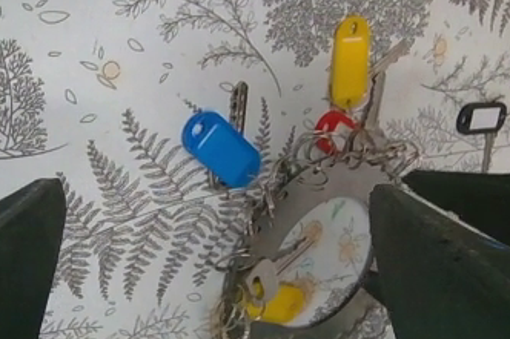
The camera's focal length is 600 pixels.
Query: Which way do you tap the yellow key at (352, 39), left or right in this view, to close the gap between it and the blue key at (209, 138)?
Result: left
Query: With y pointing up, when moving the mouse from the blue key at (209, 138) to the yellow key at (352, 39), is the vertical offset positive or negative?
Result: positive
Query: Told to pick the object farther right in the photo, which should the robot choose: the blue key at (209, 138) or the yellow key at (352, 39)?
Result: the yellow key
